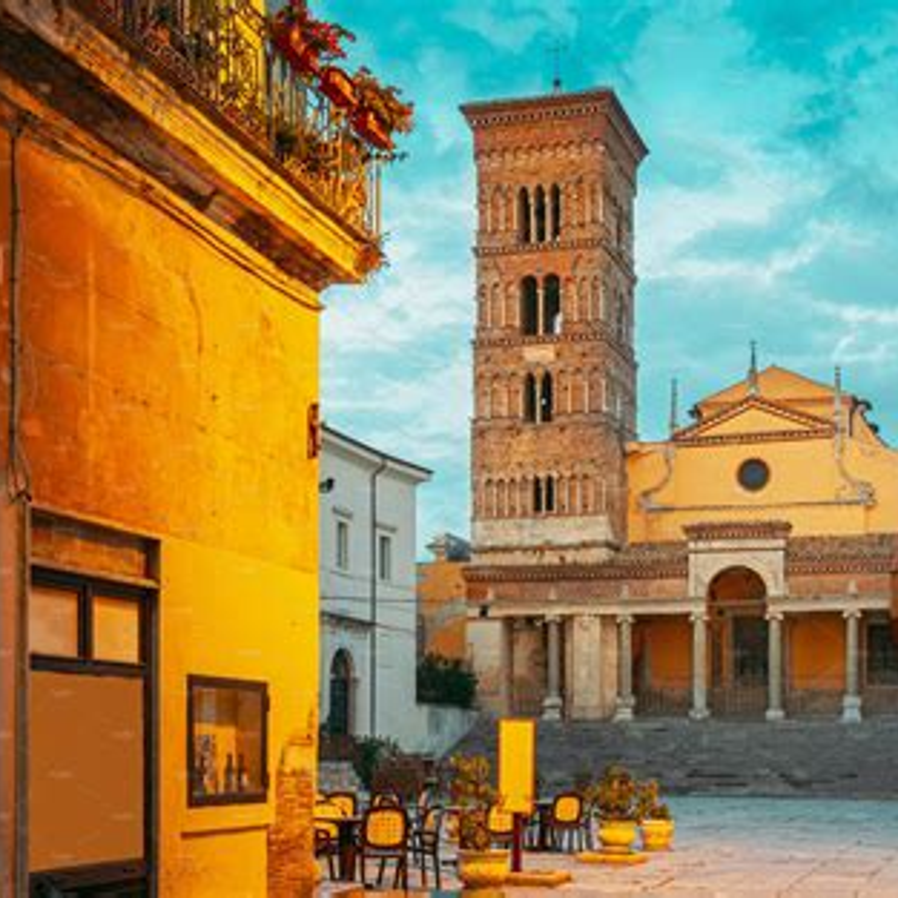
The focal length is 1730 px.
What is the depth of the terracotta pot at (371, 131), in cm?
1020.3
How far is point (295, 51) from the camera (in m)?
9.555
